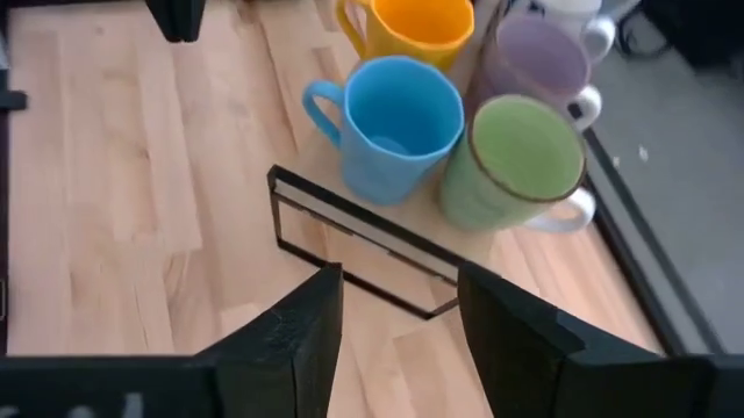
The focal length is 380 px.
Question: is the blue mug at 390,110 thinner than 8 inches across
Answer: yes

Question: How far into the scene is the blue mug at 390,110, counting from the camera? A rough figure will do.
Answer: The depth of the blue mug at 390,110 is 12 inches.

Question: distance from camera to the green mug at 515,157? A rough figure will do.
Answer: From the lens, the green mug at 515,157 is about 12 inches away.

